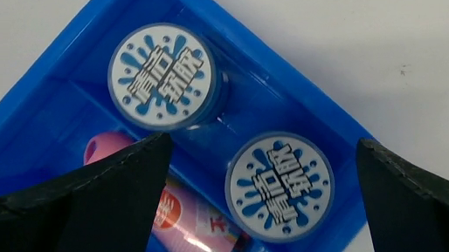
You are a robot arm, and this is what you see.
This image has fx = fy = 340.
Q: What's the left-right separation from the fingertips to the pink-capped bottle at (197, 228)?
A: left by 0.044 meters
